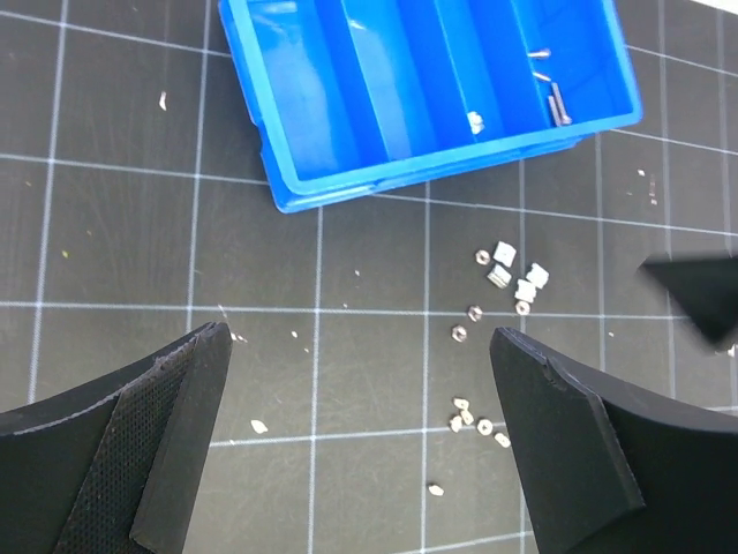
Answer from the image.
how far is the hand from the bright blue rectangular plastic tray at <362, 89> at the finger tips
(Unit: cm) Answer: 27.7 centimeters
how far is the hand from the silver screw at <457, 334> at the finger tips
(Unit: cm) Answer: 30.2 centimeters
